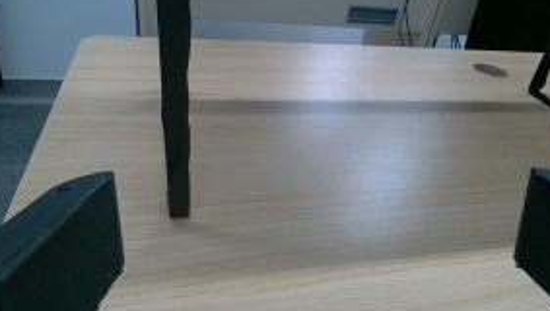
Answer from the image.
> Distance of the spot at pixel x=160, y=109 from the lens (metres)? Just the number.
0.376
> What's the depth to the black table leg (metres)? Just the number.
0.212
